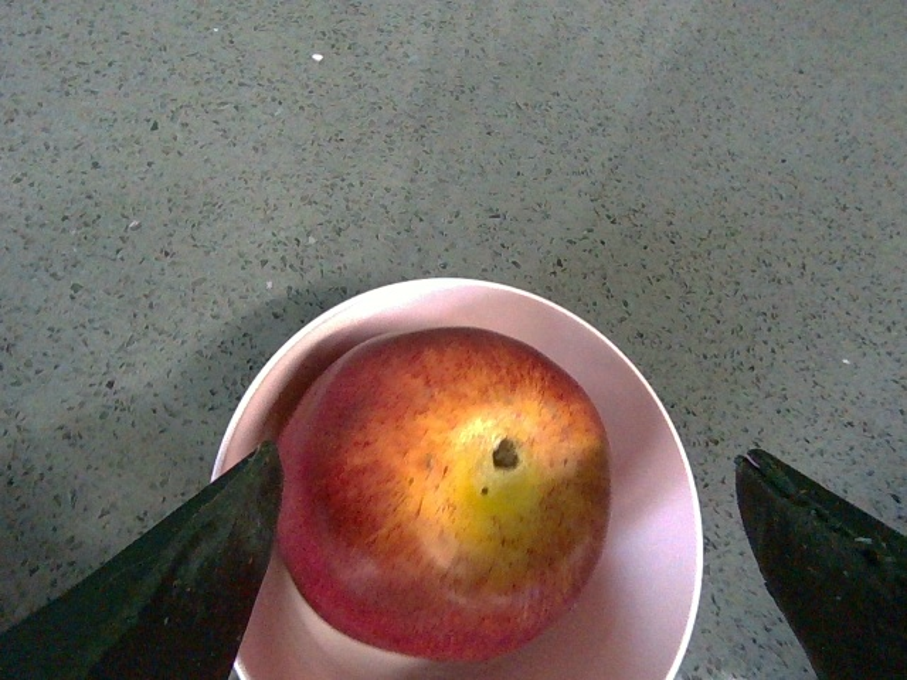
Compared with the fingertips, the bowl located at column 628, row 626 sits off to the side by 3.4 centimeters to the right.
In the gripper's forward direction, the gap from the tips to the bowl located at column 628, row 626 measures 0.7 centimeters.
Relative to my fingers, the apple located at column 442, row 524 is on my left.
